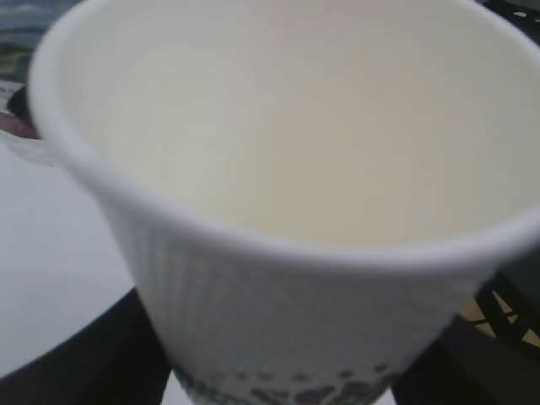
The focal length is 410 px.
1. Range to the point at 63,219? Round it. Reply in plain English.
The distance between the lens and the point at 63,219 is 39 centimetres.
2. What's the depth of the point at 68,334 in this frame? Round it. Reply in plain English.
From where the picture was taken, the point at 68,334 is about 30 centimetres away.
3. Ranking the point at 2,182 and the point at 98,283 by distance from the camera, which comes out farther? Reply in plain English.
Of the point at 2,182 and the point at 98,283, the one sitting further away is the point at 2,182.
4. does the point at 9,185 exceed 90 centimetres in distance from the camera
no
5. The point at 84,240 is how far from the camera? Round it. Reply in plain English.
The range from the camera to the point at 84,240 is 37 centimetres.
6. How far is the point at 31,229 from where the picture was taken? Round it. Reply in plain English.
Relative to the camera, the point at 31,229 sits at a depth of 38 centimetres.
